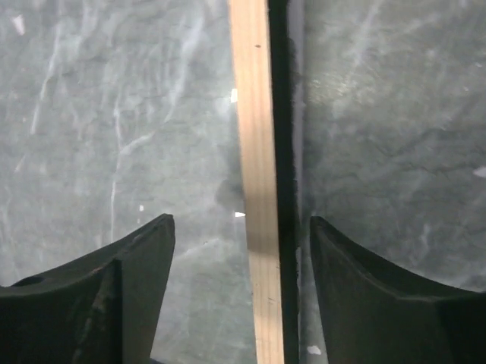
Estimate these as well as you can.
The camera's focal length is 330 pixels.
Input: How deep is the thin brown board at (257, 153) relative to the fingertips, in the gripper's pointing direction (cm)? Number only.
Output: 1.7
